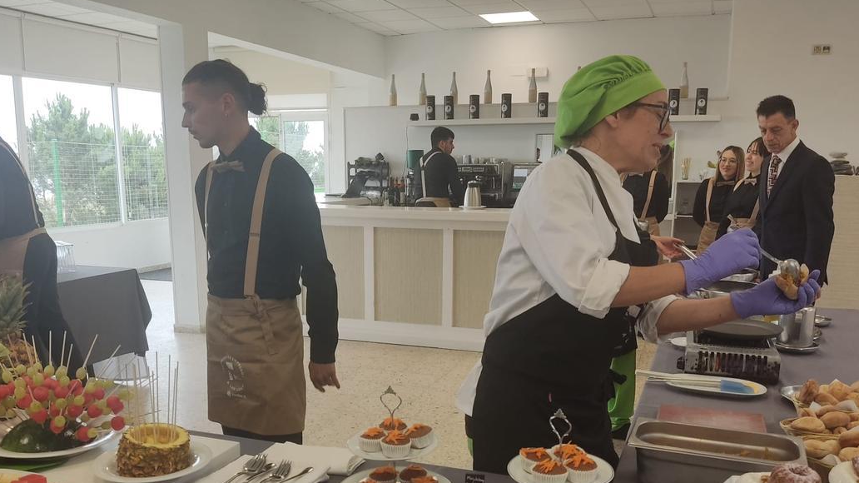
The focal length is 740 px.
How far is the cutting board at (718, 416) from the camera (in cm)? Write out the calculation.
Edges: (658, 411), (766, 423)
Physical size: about 24.4 cm
Apparent size = sqrt((766 - 658)^2 + (423 - 411)^2) = 109 px
Distance from the camera = focal length * physical size / apparent size = 740 * 24.4 / 109 = 165.7 cm
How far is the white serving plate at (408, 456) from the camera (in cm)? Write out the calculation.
Edges: (345, 445), (437, 444)
Physical size: about 17.0 cm
Apparent size = sqrt((437 - 345)^2 + (445 - 444)^2) = 92 px
Distance from the camera = focal length * physical size / apparent size = 740 * 17.0 / 92 = 136.7 cm
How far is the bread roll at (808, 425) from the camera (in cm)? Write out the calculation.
Edges: (789, 424), (825, 425)
Physical size: about 7.8 cm
Apparent size = sqrt((825 - 789)^2 + (425 - 424)^2) = 36 px
Distance from the camera = focal length * physical size / apparent size = 740 * 7.8 / 36 = 160.3 cm
